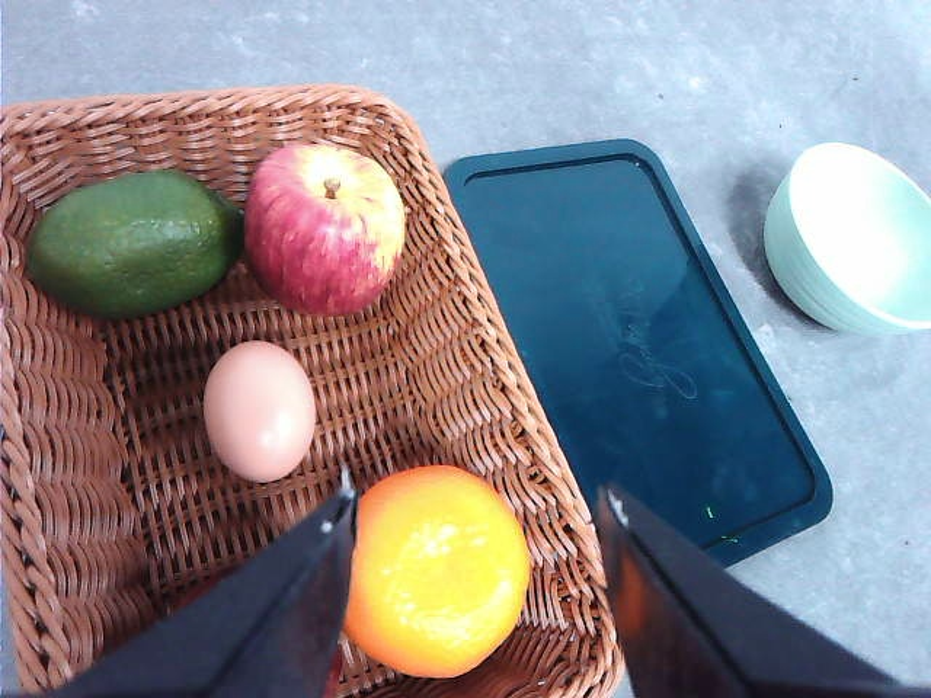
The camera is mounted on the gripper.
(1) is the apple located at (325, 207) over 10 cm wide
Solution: no
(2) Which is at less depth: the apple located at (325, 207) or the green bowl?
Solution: It's the apple.
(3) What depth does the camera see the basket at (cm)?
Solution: It's roughly 26.3 cm from the lens.
